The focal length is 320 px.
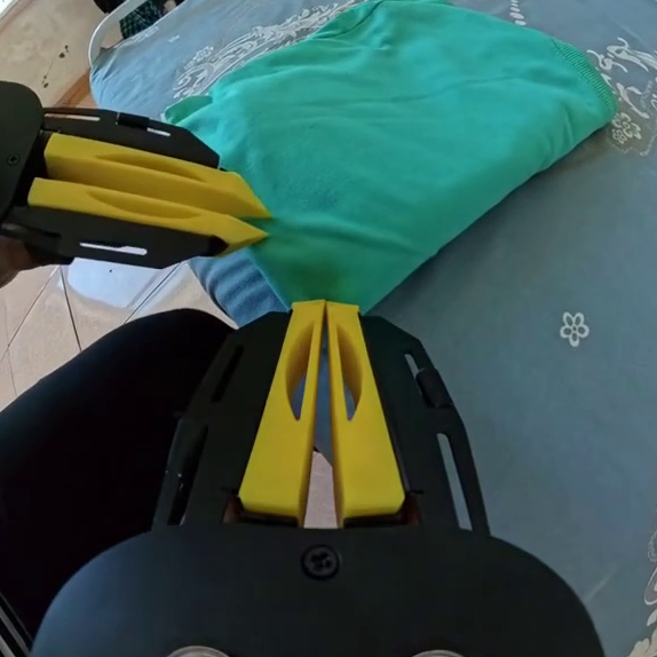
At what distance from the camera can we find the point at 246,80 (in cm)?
25.1

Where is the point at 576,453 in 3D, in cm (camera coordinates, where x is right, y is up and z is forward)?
(16.9, -8.7, 17.1)

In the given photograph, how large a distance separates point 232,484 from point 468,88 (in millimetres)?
333

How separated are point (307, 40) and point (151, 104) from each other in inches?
11.70

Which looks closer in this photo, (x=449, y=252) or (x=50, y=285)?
(x=449, y=252)

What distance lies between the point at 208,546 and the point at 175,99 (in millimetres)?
552

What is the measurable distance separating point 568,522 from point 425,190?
0.25 metres

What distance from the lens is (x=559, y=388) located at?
186mm

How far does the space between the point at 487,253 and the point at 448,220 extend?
1.96 inches

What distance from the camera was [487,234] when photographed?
0.732ft

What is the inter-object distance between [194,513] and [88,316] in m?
1.57

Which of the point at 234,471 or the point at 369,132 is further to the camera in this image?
the point at 369,132

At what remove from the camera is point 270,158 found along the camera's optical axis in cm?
20.7

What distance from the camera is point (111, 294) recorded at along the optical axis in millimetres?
1208

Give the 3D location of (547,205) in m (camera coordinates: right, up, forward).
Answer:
(0.182, 0.099, 0.216)

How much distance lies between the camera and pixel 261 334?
0.10 m

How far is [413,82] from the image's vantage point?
0.773ft

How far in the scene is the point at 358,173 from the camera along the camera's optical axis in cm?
19.5

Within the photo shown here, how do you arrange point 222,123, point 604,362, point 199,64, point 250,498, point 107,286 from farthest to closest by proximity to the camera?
1. point 107,286
2. point 199,64
3. point 222,123
4. point 604,362
5. point 250,498

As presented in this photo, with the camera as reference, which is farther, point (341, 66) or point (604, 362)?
point (341, 66)

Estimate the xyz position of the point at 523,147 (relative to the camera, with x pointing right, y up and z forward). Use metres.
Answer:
(0.147, 0.133, 0.190)

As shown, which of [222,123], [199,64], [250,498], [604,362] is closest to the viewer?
[250,498]

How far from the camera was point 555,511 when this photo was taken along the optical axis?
165 mm
